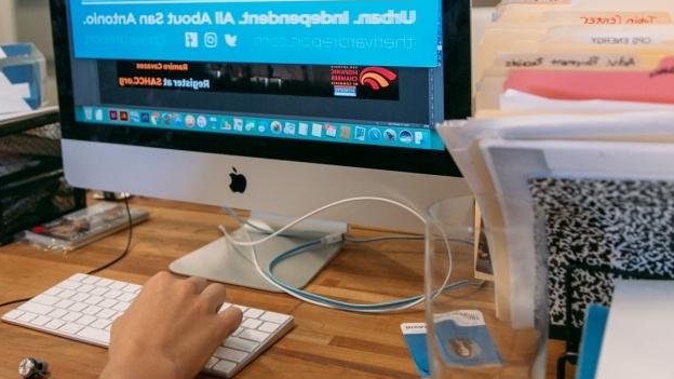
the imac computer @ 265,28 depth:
91 cm.
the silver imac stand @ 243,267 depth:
96 cm.
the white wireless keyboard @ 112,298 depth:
89 cm.
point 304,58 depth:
90 cm.
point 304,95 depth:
91 cm.
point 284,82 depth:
91 cm.
